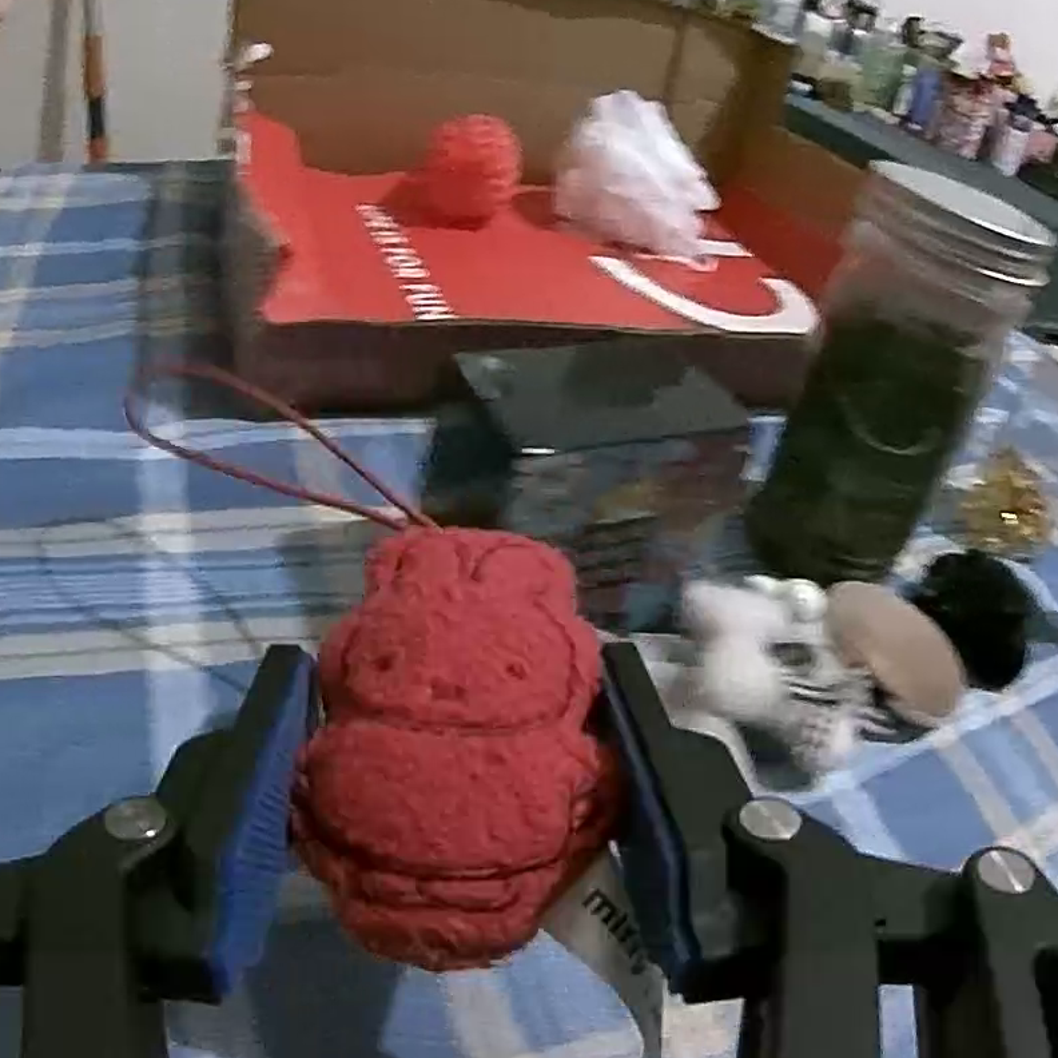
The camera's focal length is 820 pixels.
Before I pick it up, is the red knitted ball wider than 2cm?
yes

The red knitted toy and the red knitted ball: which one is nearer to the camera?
the red knitted toy

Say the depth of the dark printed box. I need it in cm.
about 16.3cm

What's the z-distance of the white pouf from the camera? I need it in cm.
about 41.4cm

